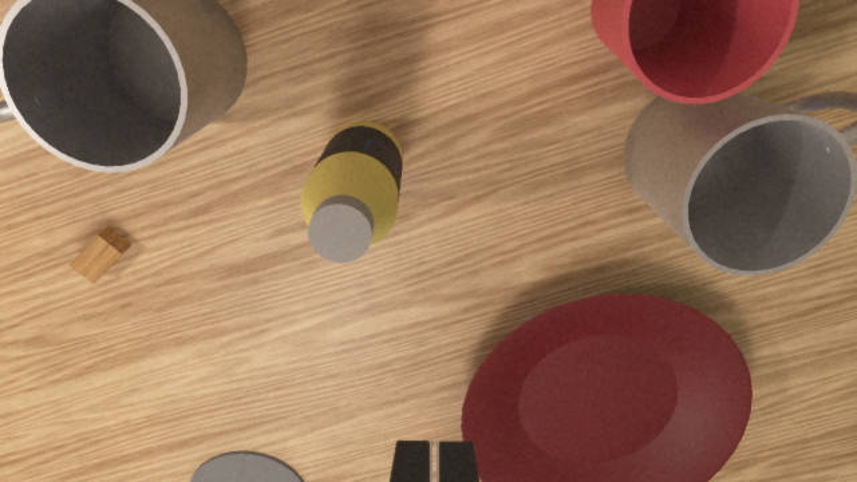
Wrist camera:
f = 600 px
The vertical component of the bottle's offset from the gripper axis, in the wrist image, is 1.4cm up.
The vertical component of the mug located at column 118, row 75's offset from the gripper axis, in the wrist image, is 5.4cm up.
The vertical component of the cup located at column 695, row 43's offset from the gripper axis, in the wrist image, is 7.6cm up.
